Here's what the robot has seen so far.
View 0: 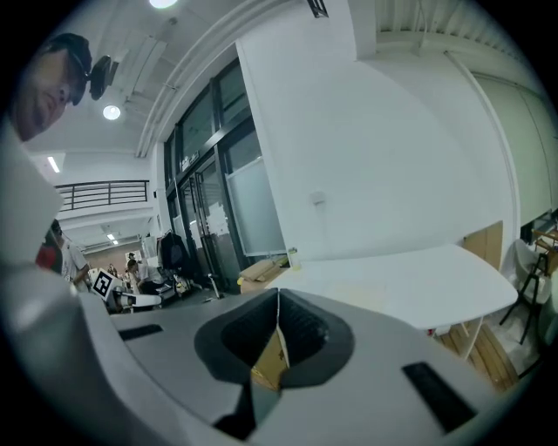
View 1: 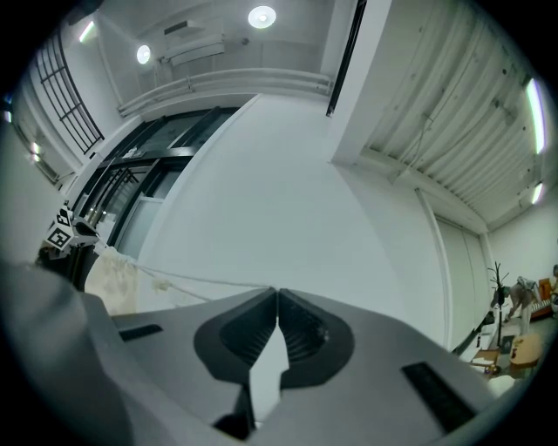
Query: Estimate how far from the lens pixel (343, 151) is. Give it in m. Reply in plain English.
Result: I'd say 0.95 meters.
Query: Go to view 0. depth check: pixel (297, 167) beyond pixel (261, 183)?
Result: No
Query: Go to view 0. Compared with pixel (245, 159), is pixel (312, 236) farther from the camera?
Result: No
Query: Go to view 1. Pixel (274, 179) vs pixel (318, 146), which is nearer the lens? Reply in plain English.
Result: Pixel (274, 179), I think.
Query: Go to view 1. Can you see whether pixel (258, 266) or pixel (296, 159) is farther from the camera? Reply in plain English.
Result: It's pixel (296, 159).
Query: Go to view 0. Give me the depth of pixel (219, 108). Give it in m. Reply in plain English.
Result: Approximately 1.97 meters.
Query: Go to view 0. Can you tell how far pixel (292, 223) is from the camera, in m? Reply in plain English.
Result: That's 1.13 meters.
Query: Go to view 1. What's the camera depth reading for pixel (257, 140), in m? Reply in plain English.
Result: That's 1.12 meters.
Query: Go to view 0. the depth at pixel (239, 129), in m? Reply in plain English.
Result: Roughly 1.65 meters.
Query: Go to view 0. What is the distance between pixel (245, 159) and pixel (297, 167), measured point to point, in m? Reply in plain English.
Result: 1.13 meters
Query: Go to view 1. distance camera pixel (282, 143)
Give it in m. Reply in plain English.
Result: 1.13 meters.
